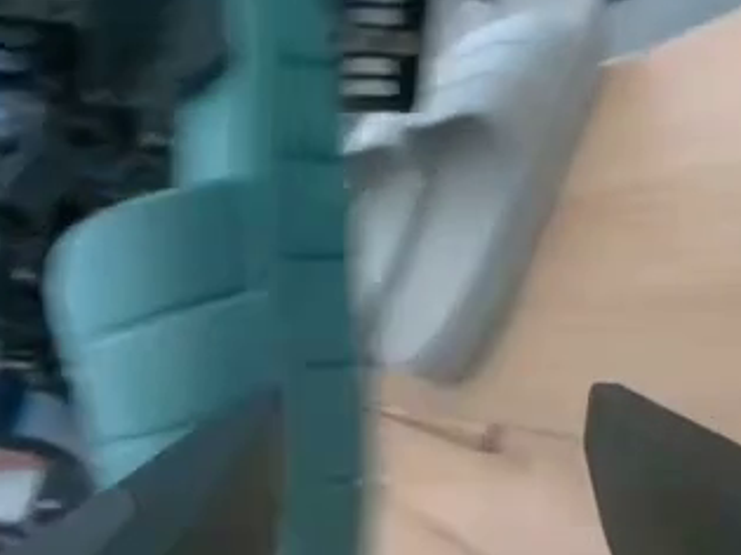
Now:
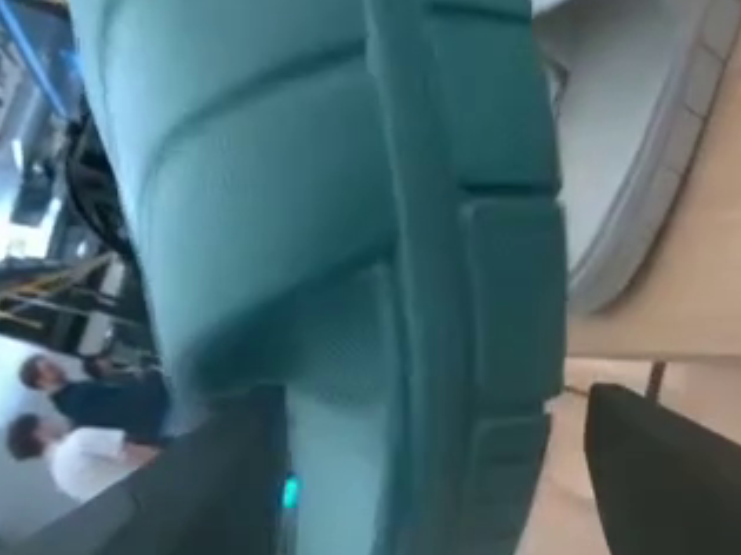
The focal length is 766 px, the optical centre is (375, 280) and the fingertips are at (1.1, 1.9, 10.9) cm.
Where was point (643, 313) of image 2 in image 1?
[483, 386]
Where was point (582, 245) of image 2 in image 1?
[435, 323]
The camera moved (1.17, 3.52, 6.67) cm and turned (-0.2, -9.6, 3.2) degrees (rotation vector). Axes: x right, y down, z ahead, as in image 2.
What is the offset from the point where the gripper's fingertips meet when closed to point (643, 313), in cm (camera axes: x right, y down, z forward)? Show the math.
In image 1: (483, 386)
Lens distortion: small
Without the rotation = (483, 386) rotated by (0.2, 9.6, -3.2) degrees = (624, 377)
Disparity in y = 377 - 313 = 64 px
Pixels from centre = 377 - 280 = 97 px
Depth = (focal length · move down - pixels from centre · move ahead) / disparity = (766 · 3.52 - 97 · 6.67) / 64 = (2696.32 - 646.99) / 64 = 2049.33 / 64 = 32.0 cm
Right of the camera = (x - centre x) · depth / focal length = (643 - 375) · 32.0 / 766 = 11.2 cm
Down from the camera = (y - centre y) · depth / focal length = (313 - 280) · 32.0 / 766 = 1.4 cm
Offset = (right, down, depth) - fingertips = (11.2, 1.4, 32.0) - (1.1, 1.9, 10.9) = (10.1, -0.5, 21.1) cm
Would the fingertips close on that exact spot? no
